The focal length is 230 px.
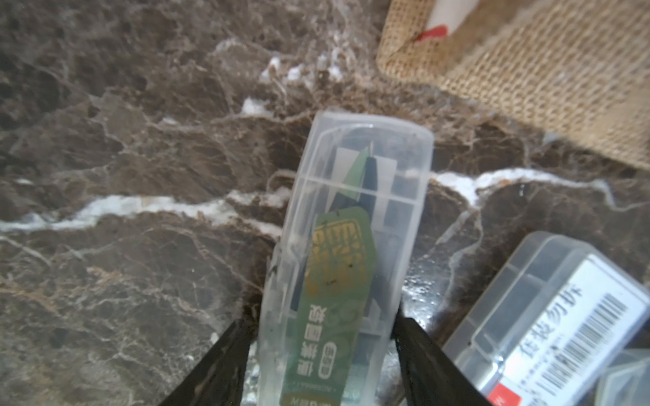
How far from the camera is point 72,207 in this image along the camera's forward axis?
0.090 meters

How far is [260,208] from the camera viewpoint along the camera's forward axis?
9.1 centimetres

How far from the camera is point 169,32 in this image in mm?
82

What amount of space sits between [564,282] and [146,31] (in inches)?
6.60

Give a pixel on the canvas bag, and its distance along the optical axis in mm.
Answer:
(544, 87), 66 mm

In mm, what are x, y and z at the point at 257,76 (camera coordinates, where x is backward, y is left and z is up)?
(-84, 24, 44)

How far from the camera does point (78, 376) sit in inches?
3.95

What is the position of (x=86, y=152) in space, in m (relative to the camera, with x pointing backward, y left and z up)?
(-0.087, 0.091, 0.019)

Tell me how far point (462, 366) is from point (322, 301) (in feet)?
0.197

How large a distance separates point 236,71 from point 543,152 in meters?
0.120

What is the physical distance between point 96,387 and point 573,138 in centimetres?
21.1

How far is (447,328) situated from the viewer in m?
0.098

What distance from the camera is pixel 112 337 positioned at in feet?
0.322

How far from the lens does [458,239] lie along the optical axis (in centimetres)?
9.2

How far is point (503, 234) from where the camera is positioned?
0.302 ft
